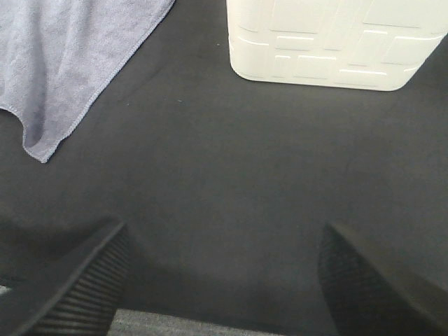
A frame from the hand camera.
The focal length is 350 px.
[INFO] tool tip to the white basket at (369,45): 31.1 centimetres
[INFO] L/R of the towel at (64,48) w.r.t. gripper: left
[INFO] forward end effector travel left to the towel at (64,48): 37.2 centimetres
